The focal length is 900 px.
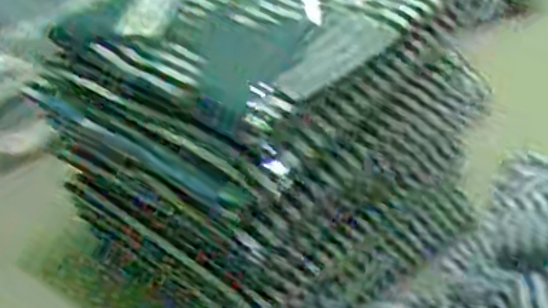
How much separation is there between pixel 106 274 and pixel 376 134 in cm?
29.6

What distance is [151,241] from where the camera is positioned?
87.0cm

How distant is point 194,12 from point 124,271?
26.1 centimetres

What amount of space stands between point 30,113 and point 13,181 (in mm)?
79

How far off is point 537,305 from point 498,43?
2.042 ft

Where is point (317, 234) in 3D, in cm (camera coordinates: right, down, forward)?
(3.5, 6.5, 72.9)

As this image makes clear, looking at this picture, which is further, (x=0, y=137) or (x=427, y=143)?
(x=0, y=137)

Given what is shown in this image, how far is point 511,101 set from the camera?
4.168ft

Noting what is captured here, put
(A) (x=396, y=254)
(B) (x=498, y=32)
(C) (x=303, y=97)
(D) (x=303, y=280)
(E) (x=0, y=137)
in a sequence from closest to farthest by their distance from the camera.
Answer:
(C) (x=303, y=97), (D) (x=303, y=280), (A) (x=396, y=254), (E) (x=0, y=137), (B) (x=498, y=32)

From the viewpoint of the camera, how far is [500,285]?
735 millimetres

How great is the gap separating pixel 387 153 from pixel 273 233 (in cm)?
13.7

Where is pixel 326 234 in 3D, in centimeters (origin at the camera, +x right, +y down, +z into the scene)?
(4.3, 6.6, 73.9)

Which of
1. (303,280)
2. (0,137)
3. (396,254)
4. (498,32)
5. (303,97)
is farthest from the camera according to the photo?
(498,32)

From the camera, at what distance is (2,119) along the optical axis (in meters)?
0.990

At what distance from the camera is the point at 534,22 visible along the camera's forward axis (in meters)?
1.250

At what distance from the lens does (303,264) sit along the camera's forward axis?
730 millimetres

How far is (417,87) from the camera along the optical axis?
76.6cm

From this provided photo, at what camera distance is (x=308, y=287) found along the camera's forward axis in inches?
29.31

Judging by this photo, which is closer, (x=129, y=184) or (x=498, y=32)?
(x=129, y=184)

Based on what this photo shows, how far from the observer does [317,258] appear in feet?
2.428

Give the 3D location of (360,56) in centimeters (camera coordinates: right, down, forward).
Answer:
(6.7, -7.6, 69.4)

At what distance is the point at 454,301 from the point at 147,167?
0.298 metres
